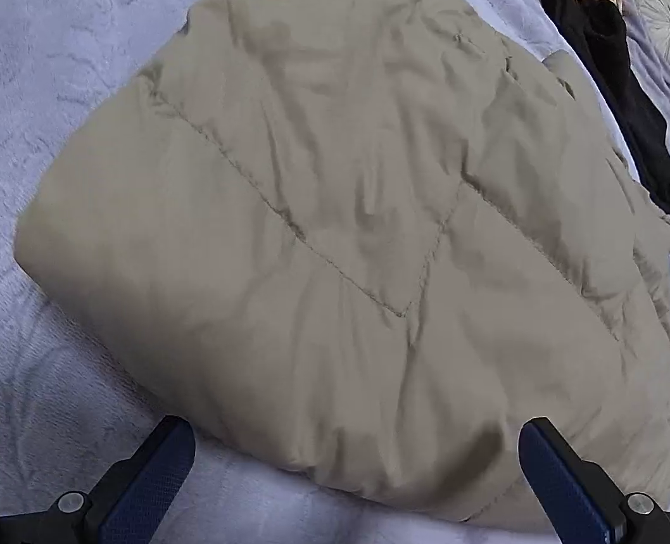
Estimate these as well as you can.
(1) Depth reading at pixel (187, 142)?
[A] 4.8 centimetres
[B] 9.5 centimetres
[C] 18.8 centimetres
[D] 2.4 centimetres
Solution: B
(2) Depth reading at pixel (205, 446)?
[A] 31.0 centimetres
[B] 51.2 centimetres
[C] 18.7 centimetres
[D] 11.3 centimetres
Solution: D
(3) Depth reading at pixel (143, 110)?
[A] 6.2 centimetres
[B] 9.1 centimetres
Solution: B
